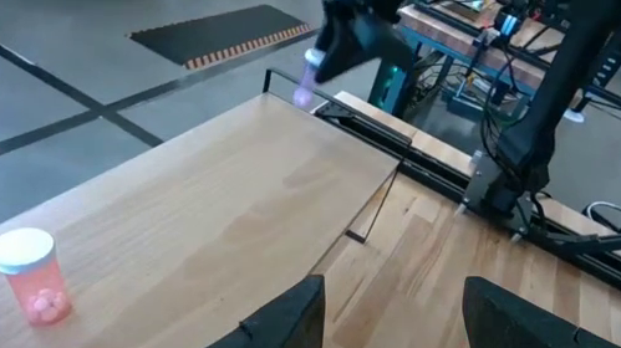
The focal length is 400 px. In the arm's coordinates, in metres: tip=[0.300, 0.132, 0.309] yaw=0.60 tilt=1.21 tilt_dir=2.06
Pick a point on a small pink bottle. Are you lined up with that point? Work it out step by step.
Small pink bottle: pixel (23, 247)
Spot straight below the gripper: below the picture
Error right in the picture ≈ -0.168 m
Error up in the picture ≈ 0.082 m
Picture right, in the arm's axes = (cos(yaw), sin(yaw)) = (cos(0.60), sin(0.60)) = (0.825, 0.565)
Picture up, in the arm's axes = (-sin(yaw), cos(yaw)) = (-0.565, 0.825)
Move = error right × picture right + error up × picture up = -0.168 × (0.825, 0.565) + 0.082 × (-0.565, 0.825) = (-0.185, -0.027) m
Goal = tip + move = (0.300, 0.132) + (-0.185, -0.027) = (0.115, 0.105) m
Length of the move = √((-0.185)² + (-0.027)²) = 0.187 m
Lined up (within 0.02 m)? 0.187 ≥ 0.02, so no
